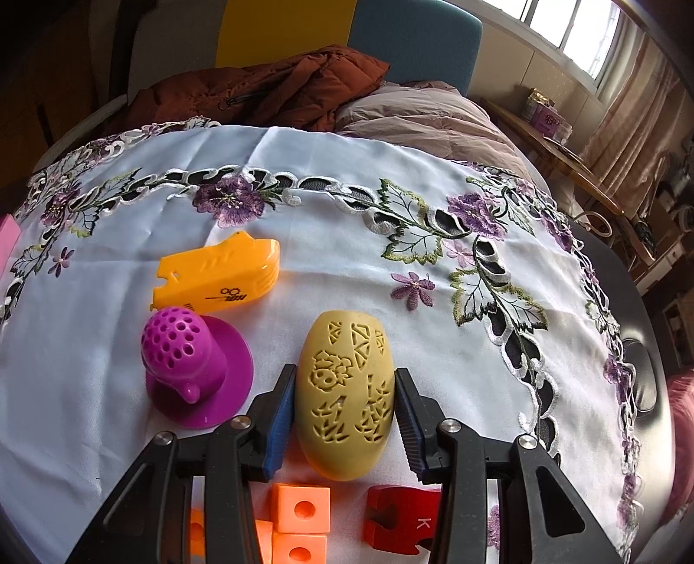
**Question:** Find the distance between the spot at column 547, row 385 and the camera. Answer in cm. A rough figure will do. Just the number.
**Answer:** 14

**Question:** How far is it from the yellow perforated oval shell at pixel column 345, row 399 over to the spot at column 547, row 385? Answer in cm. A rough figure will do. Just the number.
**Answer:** 15

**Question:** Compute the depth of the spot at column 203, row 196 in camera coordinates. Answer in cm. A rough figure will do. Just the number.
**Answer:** 17

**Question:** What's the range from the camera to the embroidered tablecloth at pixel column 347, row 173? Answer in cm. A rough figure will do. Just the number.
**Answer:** 21

